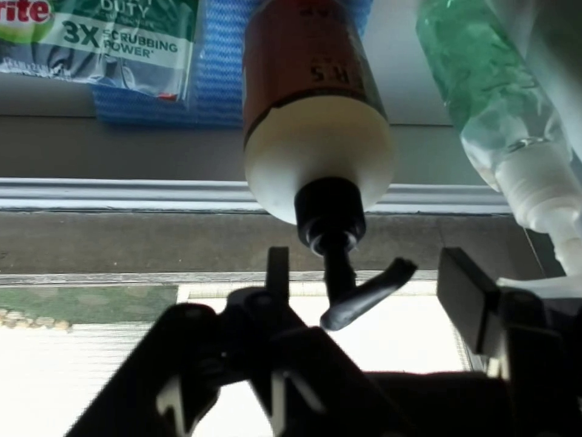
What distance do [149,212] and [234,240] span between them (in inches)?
3.59

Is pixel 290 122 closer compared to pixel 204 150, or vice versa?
pixel 290 122

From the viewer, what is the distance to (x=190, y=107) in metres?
0.286

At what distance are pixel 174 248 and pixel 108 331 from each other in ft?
0.291

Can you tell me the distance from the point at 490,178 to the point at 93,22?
0.697 feet

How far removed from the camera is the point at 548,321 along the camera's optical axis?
11.5 centimetres

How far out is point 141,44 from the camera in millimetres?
236

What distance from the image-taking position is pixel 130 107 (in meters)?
0.285

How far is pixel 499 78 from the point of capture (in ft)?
0.670

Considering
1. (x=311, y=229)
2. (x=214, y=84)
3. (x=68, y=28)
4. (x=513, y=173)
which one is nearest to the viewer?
(x=311, y=229)

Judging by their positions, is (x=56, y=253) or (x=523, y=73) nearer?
(x=523, y=73)

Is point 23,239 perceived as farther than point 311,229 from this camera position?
Yes

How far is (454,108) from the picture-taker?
0.698 ft

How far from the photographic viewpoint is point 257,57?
0.213 m

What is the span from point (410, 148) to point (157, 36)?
0.184m

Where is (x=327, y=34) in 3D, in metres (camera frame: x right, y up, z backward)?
(0.017, 0.085, -0.208)

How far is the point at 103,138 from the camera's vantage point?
296mm

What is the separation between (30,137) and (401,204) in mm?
252

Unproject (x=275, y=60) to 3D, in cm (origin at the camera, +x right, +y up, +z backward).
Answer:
(-0.7, 7.1, -20.1)

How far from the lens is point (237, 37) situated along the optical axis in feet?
0.853

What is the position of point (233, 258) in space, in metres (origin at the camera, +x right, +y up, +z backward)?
(-0.049, -0.034, -0.376)

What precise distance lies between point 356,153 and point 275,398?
10.5 cm

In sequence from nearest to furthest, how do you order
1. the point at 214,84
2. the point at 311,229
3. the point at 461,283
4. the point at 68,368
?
the point at 461,283
the point at 311,229
the point at 214,84
the point at 68,368
